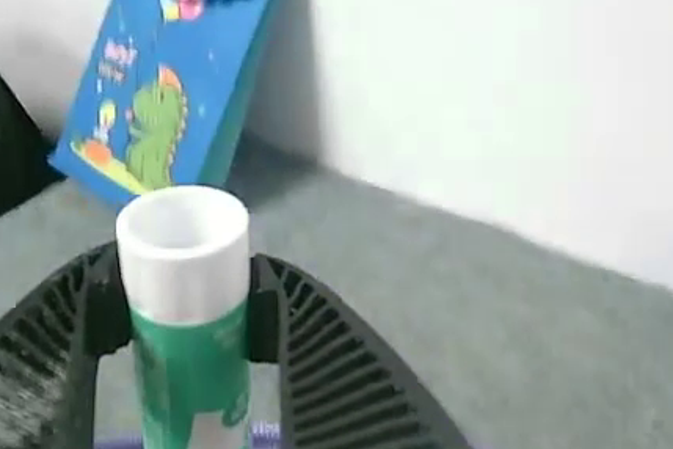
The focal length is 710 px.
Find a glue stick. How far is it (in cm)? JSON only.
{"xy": [182, 375], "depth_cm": 11.7}
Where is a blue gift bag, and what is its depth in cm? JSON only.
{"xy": [178, 55], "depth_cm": 60.4}
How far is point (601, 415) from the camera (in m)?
0.38
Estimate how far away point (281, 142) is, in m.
0.68
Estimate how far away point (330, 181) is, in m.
0.62
